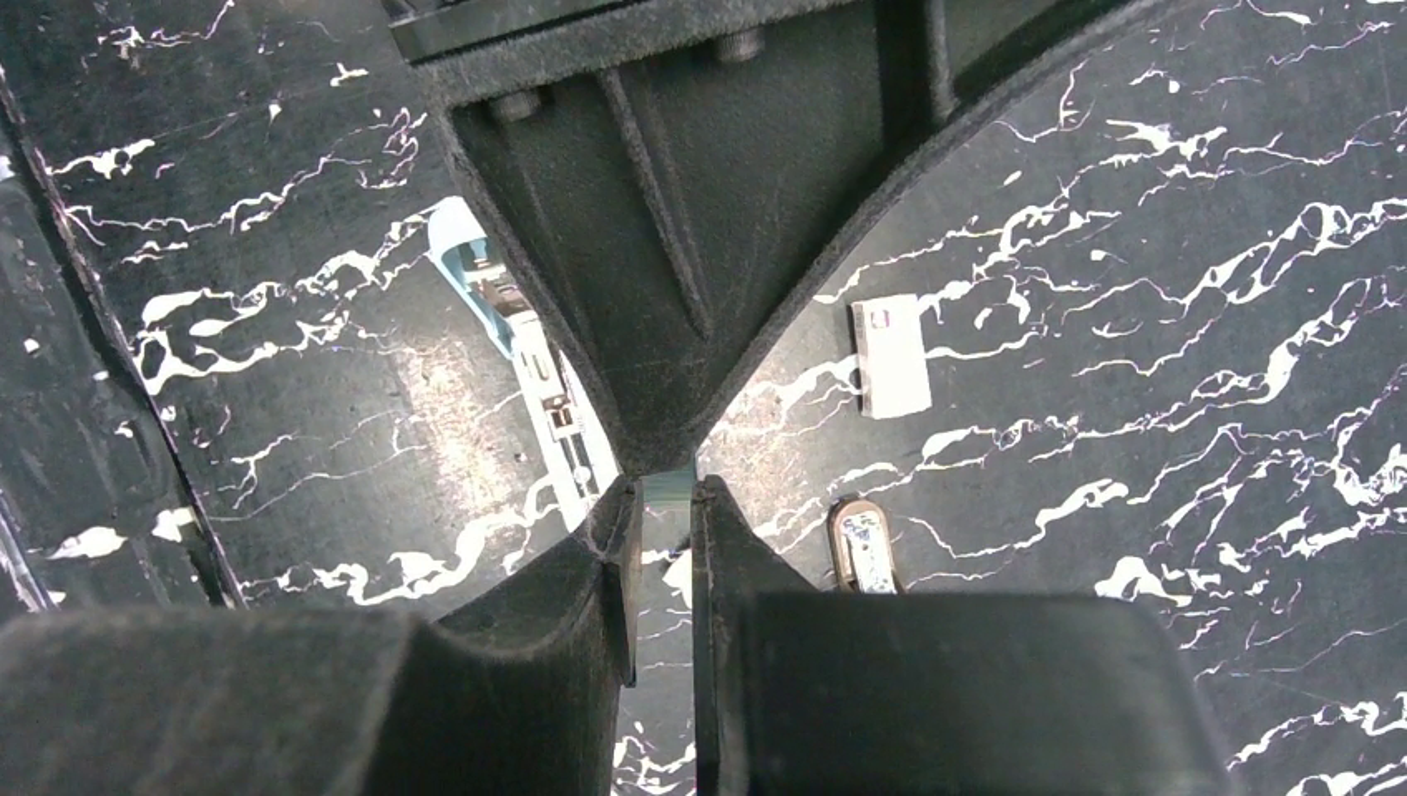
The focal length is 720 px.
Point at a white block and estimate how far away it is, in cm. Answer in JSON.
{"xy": [896, 390], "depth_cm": 33.4}
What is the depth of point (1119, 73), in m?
0.351
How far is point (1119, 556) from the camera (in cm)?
37.7
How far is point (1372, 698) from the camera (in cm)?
40.4
